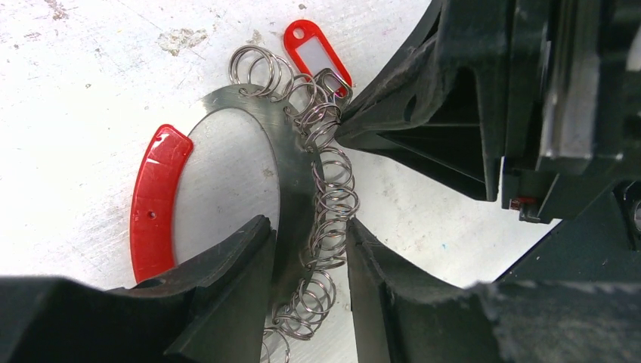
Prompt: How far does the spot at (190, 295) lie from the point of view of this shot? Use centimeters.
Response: Around 6.0 centimeters.

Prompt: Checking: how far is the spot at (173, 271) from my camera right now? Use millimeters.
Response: Approximately 85 millimeters.

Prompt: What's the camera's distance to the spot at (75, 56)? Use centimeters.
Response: The spot at (75, 56) sits about 13.6 centimeters away.

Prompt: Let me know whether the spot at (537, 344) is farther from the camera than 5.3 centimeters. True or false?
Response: False.

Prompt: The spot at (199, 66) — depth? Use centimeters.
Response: It's 15.5 centimeters away.

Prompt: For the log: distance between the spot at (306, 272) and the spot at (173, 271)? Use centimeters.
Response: Roughly 10.4 centimeters in a straight line.

